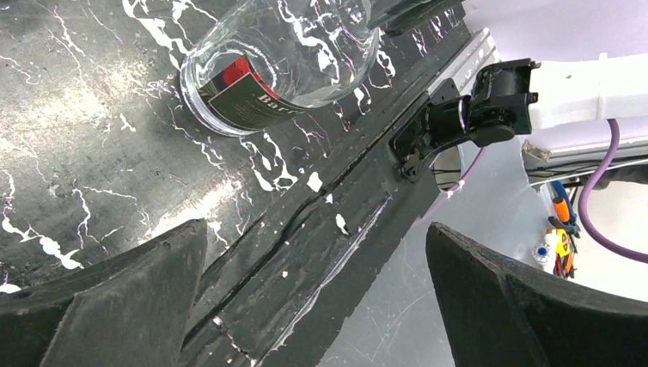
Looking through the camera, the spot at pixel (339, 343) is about 40 centimetres away.
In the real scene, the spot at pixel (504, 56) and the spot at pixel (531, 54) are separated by 5 centimetres, point to point.
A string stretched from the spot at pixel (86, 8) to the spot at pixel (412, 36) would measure 42 centimetres.
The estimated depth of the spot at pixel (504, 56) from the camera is 71 centimetres.
